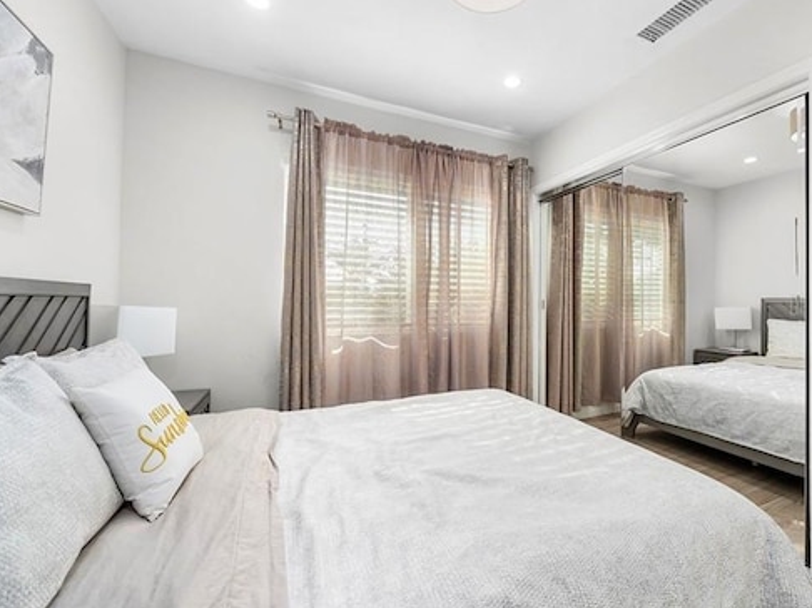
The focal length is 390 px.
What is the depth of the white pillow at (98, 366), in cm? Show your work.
Edge pixels: (36, 359), (146, 366)
Actual size ≈ 33.4 cm
Apparent size = √((146 - 36)² + (366 - 359)²) = 110 px
Distance from the camera = focal length · actual size / apparent size = 390 · 33.4 / 110 = 118.4 cm
